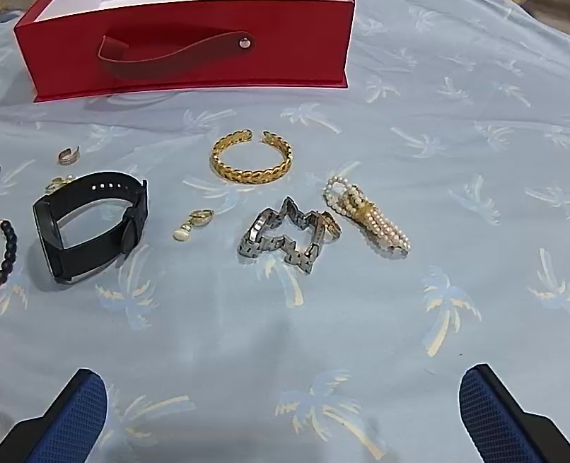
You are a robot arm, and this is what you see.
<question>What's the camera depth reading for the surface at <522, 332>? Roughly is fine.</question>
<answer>0.22 m</answer>
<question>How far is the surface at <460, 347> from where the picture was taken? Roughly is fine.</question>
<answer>0.22 m</answer>
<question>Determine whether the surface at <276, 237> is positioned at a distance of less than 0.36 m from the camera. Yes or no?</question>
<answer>yes</answer>
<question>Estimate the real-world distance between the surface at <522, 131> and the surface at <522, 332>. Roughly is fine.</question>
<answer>0.25 m</answer>
